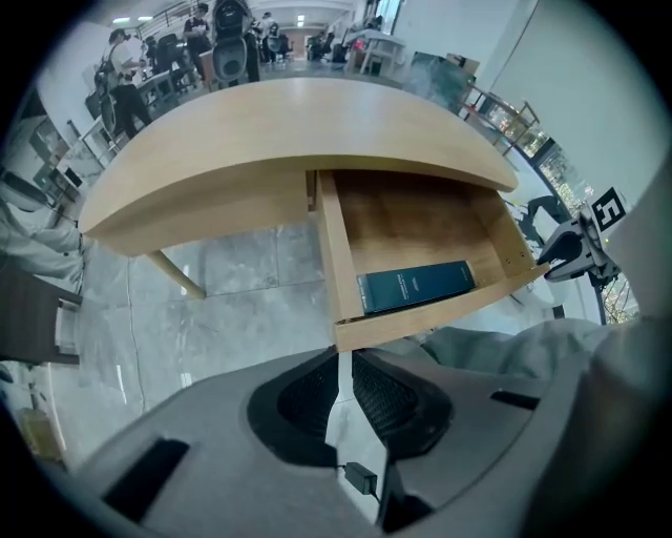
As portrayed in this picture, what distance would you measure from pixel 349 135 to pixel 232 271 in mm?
563

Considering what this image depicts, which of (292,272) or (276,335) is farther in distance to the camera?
(292,272)

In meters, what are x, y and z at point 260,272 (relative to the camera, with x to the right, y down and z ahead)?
(-0.280, 0.012, 0.517)

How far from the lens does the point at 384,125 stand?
15.4 cm

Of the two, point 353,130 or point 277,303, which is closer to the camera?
point 353,130

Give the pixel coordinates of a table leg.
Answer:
(173, 276)

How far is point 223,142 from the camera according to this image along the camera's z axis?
110 millimetres

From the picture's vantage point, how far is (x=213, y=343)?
412 mm

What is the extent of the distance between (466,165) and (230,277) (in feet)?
2.195

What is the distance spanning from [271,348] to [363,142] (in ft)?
1.757

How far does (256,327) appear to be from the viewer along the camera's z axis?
0.454 m

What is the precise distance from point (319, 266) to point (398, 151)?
1.496 ft

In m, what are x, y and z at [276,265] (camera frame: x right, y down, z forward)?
(-0.228, -0.014, 0.535)

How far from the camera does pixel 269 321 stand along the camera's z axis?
1.530 ft

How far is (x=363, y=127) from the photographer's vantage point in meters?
0.142

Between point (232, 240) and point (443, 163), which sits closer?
point (443, 163)

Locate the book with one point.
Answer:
(415, 286)

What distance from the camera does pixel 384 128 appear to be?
15.0 centimetres

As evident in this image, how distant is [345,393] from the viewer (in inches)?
16.43
